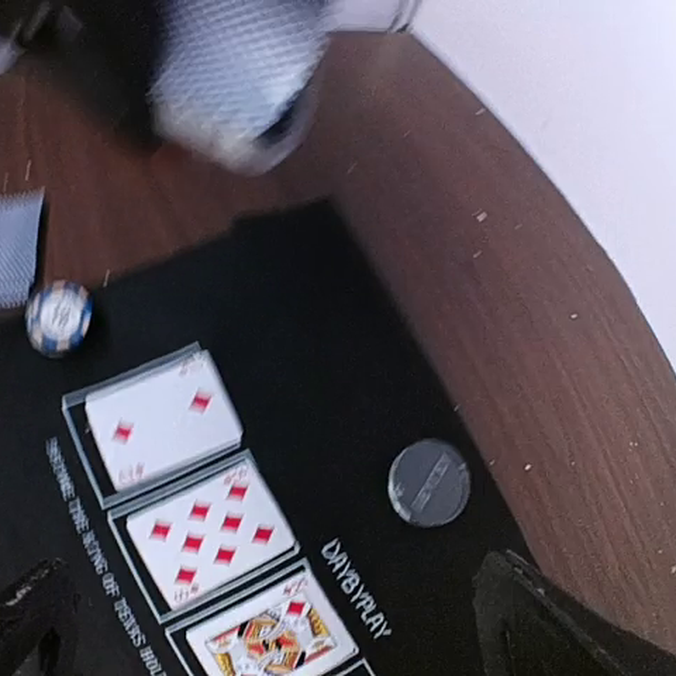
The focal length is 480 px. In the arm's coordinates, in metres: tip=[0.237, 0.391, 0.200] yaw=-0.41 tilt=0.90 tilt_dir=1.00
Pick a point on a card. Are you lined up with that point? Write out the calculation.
Card: pixel (217, 528)
Going straight down, the gripper lands at: (212, 573)
Gap right in the picture ~ 0.003 m
Gap up in the picture ~ 0.029 m
Picture right, in the arm's axes = (cos(yaw), sin(yaw)) = (cos(-0.41), sin(-0.41)) = (0.917, -0.399)
Picture up, in the arm's axes = (-sin(yaw), cos(yaw)) = (0.399, 0.917)
Move = gap right * picture right + gap up * picture up = 0.003 * (0.917, -0.399) + 0.029 * (0.399, 0.917) = (0.014, 0.025) m
Goal = tip + move = (0.237, 0.391) + (0.014, 0.025) = (0.251, 0.416) m
Length of the move = sqrt(0.014**2 + 0.025**2) = 0.029 m
Lined up (within 0.02 m)? 0.029 >= 0.02, so no
